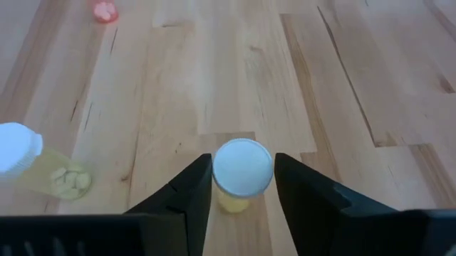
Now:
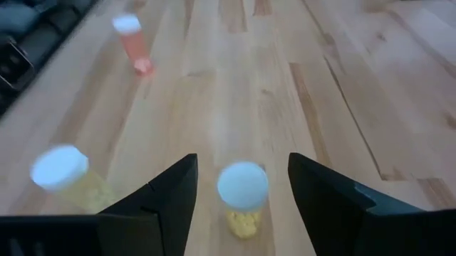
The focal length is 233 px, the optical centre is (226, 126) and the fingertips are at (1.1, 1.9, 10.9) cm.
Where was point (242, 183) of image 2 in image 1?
[241, 167]
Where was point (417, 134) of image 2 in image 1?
[411, 97]
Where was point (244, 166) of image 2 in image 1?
[242, 144]
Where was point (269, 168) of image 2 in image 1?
[260, 137]
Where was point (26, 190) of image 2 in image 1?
out of view
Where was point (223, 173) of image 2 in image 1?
[217, 153]
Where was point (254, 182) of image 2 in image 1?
[254, 166]
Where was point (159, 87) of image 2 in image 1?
[128, 39]
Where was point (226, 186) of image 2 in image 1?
[220, 171]
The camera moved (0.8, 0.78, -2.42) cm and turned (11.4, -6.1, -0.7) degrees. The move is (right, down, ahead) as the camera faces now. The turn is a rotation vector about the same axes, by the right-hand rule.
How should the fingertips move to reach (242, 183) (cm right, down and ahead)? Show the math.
Same point in image 1: (241, 167)
Lens distortion: small
With the camera's turn undone = (241, 167) rotated by (-11.4, 6.1, 0.7) degrees = (267, 219)
Disparity in y = 219 - 183 = 36 px
Pixels from centre = 219 - 126 = 93 px
Depth = (focal length * move down - pixels from centre * move ahead) / disparity = (233 * 0.78 - 93 * (-2.42)) / 36 = (181.74 - (-225.06)) / 36 = 406.8 / 36 = 11.3 cm
Right of the camera = (x - centre x) * depth / focal length = (242 - 226) * 11.3 / 233 = 0.8 cm
Down from the camera = (y - centre y) * depth / focal length = (183 - 126) * 11.3 / 233 = 2.8 cm
Offset = (right, down, depth) - fingertips = (0.8, 2.8, 11.3) - (1.1, 1.9, 10.9) = (-0.3, 0.9, 0.4) cm
If I closed now, would that point be between the fingertips? maybe
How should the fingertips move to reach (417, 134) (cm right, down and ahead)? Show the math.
Same point in image 1: (411, 97)
Lens distortion: small
With the camera's turn undone = (411, 97) rotated by (-11.4, 6.1, 0.7) degrees = (454, 146)
Disparity in x = 454 - 417 = 37 px
Pixels from centre = 454 - 226 = 228 px
Depth = (focal length * move right - pixels from centre * move ahead) / disparity = (233 * 0.8 - 228 * (-2.42)) / 37 = (186.4 - (-551.76)) / 37 = 738.16 / 37 = 20.0 cm
Right of the camera ≈ 16.7 cm
Down from the camera ≈ 0.7 cm
Offset = (right, down, depth) - fingertips = (16.7, 0.7, 20.0) - (1.1, 1.9, 10.9) = (15.6, -1.2, 9.1) cm
If I closed now, would that point be between the fingertips? no
